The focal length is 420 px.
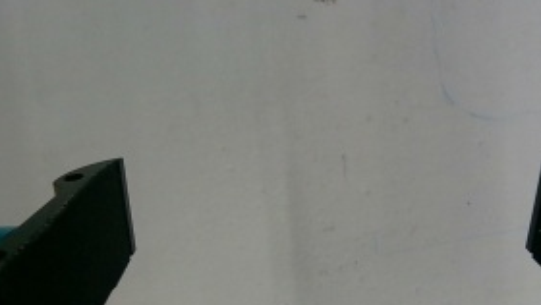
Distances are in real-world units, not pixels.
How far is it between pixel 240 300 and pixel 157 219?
0.072 meters

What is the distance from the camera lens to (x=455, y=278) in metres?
0.263

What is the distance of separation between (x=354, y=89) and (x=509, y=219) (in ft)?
0.420

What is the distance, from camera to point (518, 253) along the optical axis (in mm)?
261

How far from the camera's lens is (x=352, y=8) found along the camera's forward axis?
238mm

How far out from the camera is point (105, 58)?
9.41 inches

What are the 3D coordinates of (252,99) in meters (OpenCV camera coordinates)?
(-0.010, -0.031, 0.244)

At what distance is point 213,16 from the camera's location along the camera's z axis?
0.776 feet

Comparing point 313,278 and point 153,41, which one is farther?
point 313,278

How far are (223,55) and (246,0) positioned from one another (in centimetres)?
3.3

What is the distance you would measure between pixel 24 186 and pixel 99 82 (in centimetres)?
7.6

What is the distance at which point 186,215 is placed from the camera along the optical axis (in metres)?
0.253

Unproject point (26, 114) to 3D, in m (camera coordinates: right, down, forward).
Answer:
(-0.139, -0.022, 0.243)

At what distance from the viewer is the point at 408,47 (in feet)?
0.792

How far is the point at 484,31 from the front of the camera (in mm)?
241

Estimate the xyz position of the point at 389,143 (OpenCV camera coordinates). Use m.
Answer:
(0.071, -0.005, 0.249)

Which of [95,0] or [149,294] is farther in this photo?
[149,294]

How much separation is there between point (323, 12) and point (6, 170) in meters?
0.205

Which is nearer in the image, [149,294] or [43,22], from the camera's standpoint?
[43,22]

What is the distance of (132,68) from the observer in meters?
0.240

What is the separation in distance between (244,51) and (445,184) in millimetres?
145
